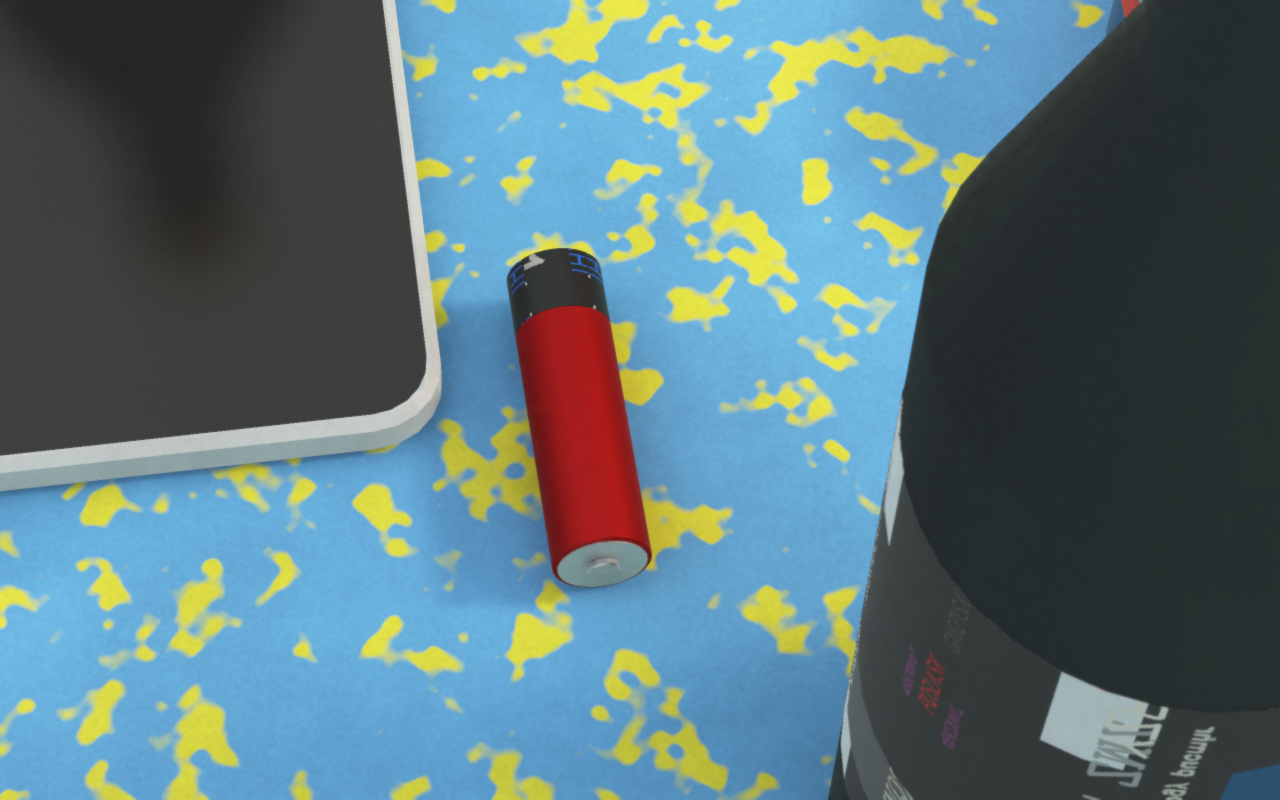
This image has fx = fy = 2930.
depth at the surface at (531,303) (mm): 430
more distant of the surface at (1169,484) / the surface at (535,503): surface at (535,503)
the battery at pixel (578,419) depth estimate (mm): 418
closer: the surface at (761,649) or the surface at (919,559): surface at (919,559)
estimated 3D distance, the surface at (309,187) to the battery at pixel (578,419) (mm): 61
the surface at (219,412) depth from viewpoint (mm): 424
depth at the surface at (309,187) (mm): 445
